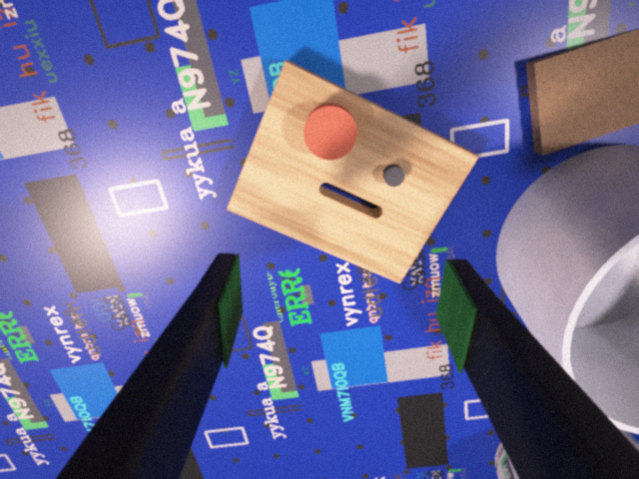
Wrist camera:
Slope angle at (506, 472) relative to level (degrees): 83°
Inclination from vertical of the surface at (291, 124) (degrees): 90°
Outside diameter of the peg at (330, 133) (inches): 1 inch
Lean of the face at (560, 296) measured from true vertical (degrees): 0°
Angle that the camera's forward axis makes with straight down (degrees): 24°
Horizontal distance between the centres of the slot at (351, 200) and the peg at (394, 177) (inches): 1 inch
